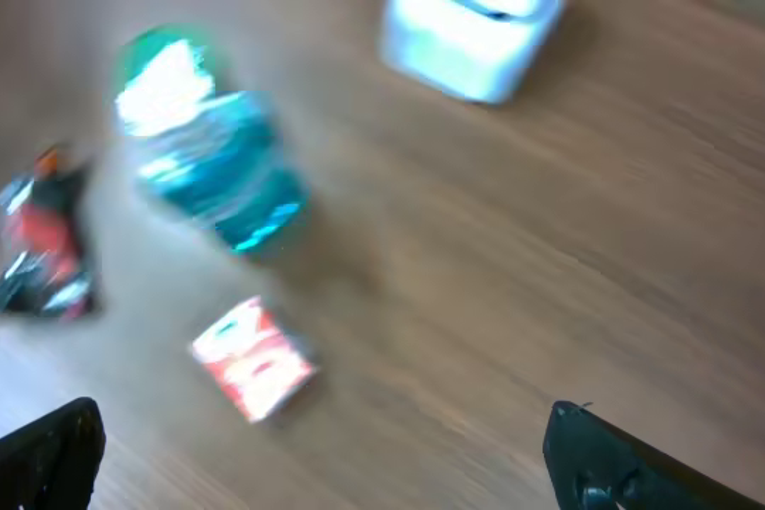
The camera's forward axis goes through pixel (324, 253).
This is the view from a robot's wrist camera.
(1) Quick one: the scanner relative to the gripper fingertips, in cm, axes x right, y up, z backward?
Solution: (10.1, 18.3, -21.7)
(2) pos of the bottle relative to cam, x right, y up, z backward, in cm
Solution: (-5.2, 4.3, -23.8)
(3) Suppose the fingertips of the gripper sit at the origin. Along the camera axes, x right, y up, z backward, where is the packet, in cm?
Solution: (-5.0, -3.8, -22.0)
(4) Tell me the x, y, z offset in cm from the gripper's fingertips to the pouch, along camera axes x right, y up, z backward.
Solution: (-21.8, 4.0, -26.1)
